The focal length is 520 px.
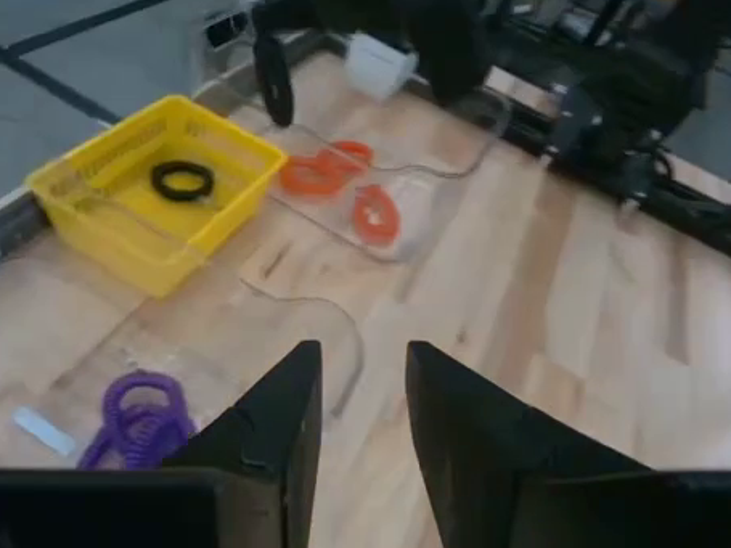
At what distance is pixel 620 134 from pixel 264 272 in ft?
1.450

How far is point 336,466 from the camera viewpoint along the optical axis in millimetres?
324

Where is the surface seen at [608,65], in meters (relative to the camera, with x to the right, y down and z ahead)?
(0.254, -0.220, 0.569)

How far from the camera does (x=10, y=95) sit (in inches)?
68.56

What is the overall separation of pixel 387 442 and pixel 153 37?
2450 mm

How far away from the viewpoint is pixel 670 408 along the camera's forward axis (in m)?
0.447

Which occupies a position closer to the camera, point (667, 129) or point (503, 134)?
point (667, 129)

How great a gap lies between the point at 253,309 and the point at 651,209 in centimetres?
50.5

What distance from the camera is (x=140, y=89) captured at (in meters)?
1.987

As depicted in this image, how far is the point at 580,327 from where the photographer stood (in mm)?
480

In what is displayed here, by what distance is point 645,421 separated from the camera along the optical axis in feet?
1.407

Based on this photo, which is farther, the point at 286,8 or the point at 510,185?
the point at 510,185

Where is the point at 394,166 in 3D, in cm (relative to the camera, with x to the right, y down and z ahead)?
(2.9, -11.4, 55.6)

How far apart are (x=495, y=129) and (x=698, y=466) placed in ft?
1.382

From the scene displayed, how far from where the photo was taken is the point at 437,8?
211mm

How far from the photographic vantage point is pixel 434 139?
2.020ft

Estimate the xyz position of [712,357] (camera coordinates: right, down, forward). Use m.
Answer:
(0.321, 0.078, 0.508)

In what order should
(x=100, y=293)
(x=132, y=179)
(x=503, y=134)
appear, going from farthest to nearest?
(x=503, y=134) → (x=132, y=179) → (x=100, y=293)

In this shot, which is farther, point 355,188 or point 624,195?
point 624,195

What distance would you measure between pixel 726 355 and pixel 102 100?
2.034 m

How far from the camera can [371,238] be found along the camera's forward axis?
1.537ft

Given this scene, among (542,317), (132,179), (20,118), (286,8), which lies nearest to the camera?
(286,8)

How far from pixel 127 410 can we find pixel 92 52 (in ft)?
7.430
